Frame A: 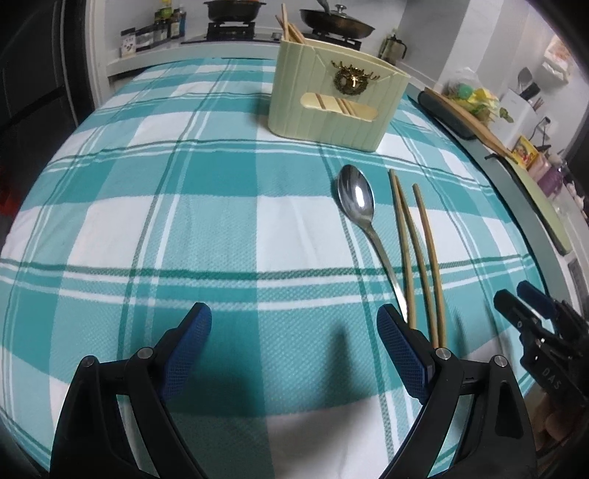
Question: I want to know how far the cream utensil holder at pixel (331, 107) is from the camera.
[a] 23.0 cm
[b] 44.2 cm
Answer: [a]

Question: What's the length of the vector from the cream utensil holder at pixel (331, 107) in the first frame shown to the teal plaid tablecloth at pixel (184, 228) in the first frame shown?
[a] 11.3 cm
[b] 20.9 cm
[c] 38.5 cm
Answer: [b]

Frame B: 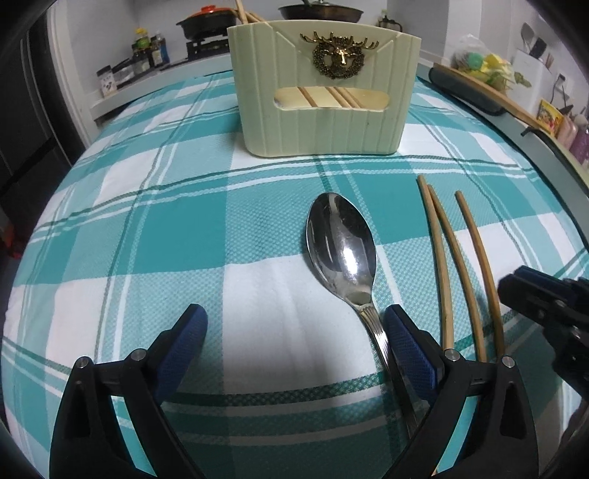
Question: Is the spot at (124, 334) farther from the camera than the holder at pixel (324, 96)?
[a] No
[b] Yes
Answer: [a]

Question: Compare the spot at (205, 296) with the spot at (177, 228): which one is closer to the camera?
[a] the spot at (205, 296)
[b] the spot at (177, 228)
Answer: [a]

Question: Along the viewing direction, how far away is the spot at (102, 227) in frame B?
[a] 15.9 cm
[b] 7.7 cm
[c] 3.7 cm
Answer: [a]

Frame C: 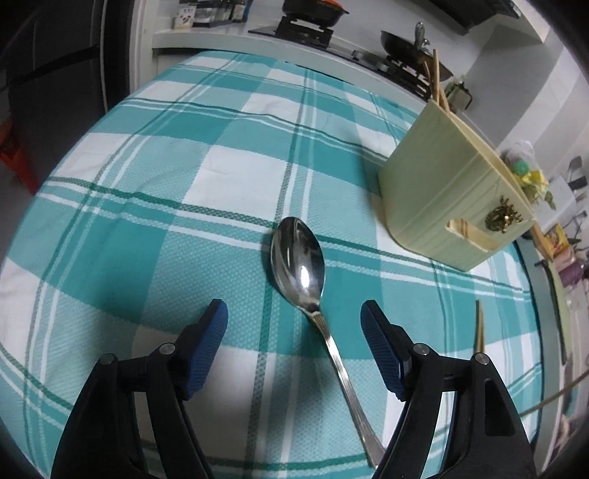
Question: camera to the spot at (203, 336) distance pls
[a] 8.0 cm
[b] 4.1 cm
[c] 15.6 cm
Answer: [a]

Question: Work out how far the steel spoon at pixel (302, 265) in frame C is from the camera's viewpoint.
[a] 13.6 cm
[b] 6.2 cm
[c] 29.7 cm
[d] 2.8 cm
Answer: [a]

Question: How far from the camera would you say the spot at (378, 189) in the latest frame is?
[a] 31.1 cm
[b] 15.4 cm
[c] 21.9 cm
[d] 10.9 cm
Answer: [c]

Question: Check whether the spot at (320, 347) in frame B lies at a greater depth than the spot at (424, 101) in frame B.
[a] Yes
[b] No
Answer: [b]

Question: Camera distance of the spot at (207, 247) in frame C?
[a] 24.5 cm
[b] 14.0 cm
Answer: [b]

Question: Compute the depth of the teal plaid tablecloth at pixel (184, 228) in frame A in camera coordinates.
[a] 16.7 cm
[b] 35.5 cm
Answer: [a]

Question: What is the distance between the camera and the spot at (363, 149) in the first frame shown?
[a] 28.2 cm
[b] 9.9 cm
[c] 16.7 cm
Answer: [a]

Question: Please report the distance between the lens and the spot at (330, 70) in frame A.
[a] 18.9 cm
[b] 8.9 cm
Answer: [a]

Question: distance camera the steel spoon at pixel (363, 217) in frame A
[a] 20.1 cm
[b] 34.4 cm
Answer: [a]

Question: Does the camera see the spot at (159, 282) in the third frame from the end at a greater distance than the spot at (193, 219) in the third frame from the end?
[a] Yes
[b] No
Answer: [b]

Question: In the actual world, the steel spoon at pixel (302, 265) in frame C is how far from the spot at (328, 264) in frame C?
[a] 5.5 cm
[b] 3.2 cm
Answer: [b]

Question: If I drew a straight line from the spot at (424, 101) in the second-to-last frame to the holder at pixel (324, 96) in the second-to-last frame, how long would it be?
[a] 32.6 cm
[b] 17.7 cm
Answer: [a]

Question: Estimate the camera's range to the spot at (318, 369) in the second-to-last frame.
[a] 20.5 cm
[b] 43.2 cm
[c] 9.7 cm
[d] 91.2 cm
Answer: [c]

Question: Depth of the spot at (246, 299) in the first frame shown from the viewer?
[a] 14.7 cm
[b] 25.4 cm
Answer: [a]

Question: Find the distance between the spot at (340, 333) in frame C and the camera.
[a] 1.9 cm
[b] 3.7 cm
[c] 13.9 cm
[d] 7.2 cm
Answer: [c]

